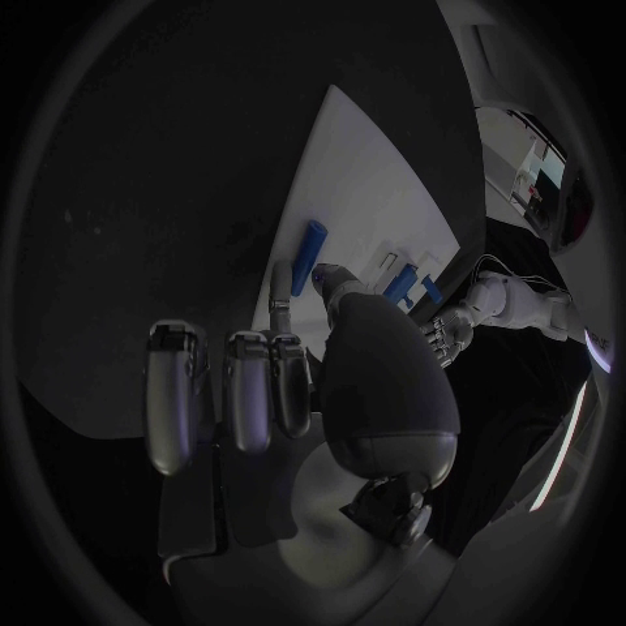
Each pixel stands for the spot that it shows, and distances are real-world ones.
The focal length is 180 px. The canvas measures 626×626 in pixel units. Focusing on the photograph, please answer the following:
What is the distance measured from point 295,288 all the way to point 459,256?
458 millimetres

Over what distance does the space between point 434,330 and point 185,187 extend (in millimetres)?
519

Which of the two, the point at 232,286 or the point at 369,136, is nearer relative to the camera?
the point at 369,136

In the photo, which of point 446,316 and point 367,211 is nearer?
point 367,211

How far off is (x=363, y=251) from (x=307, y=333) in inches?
4.06

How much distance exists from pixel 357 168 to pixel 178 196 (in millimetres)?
117

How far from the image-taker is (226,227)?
101mm

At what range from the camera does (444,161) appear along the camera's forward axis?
0.129 metres

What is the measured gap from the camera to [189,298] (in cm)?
12.1

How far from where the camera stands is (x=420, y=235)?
0.646ft

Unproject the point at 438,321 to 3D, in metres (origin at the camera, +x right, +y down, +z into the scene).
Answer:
(0.341, 0.018, 0.387)

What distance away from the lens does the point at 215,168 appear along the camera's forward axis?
0.075 meters

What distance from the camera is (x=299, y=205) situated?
0.110 meters

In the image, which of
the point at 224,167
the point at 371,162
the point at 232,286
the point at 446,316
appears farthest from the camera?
the point at 446,316

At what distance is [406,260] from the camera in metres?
0.189

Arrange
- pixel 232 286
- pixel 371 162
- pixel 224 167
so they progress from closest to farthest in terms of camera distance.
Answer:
pixel 224 167
pixel 371 162
pixel 232 286

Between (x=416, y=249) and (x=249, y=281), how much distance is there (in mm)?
220

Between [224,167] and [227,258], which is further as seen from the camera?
[227,258]

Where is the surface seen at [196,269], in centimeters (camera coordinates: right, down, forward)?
(-8.0, -2.5, 10.9)

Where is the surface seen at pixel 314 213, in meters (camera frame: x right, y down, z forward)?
(0.004, -0.057, 0.119)

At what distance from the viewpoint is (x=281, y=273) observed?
0.420 feet

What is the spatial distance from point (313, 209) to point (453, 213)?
24.6cm

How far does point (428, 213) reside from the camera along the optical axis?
0.574 ft
